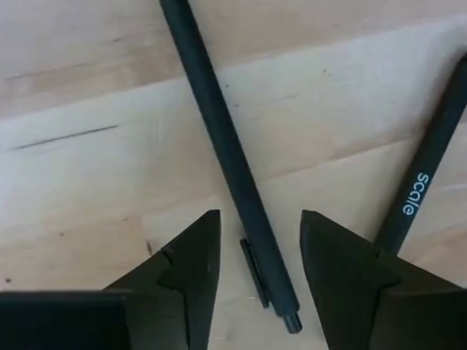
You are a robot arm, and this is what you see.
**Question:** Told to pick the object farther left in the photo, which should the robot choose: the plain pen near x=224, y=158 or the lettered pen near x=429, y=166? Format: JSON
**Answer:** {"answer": "the plain pen"}

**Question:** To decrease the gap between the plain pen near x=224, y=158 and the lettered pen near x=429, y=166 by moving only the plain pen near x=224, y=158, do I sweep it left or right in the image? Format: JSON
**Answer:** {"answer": "right"}

